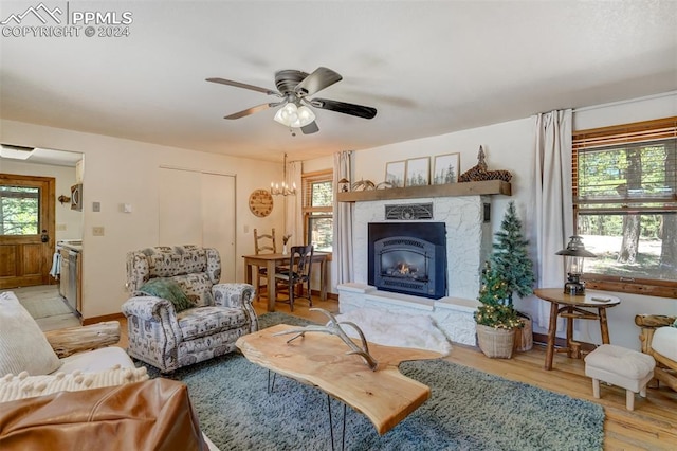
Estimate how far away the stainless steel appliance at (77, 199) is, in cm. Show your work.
Edge pixels: (77, 183), (76, 210)
Actual span ~ 38.0 cm
Apparent span = sqrt((77 - 76)**2 + (210 - 183)**2) = 27 px
Focal length ~ 330 px
Depth = focal length * actual span / apparent span = 330 * 38.0 / 27 = 464.4 cm
